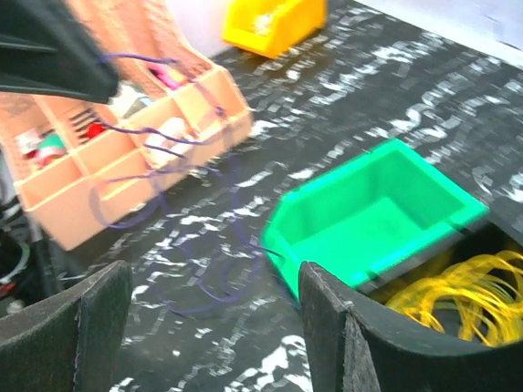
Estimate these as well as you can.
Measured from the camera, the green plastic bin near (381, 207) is 0.465 m away.
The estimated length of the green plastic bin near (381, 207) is 0.187 m.
